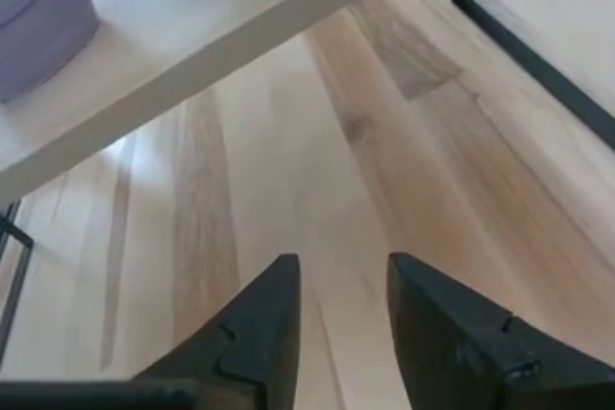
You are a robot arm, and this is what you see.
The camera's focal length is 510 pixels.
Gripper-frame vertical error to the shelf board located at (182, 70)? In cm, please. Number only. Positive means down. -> -3.3
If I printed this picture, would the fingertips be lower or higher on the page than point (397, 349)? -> higher
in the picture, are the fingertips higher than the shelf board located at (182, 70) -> no
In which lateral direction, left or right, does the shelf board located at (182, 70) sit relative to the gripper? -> left
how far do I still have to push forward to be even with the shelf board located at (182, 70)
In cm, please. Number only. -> 6.8
